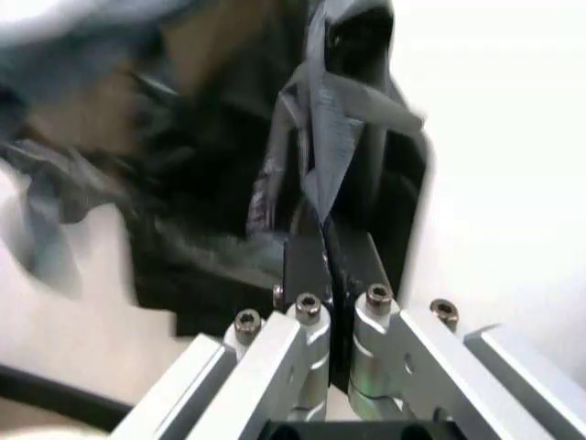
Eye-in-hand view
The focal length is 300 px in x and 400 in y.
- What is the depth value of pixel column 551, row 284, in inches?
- 14.8 inches
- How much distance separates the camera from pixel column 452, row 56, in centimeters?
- 33.8 centimeters
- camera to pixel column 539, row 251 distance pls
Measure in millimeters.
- 370 millimeters
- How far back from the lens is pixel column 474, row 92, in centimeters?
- 34.3 centimeters
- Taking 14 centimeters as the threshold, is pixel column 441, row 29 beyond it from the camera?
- yes
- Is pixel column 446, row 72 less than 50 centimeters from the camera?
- yes
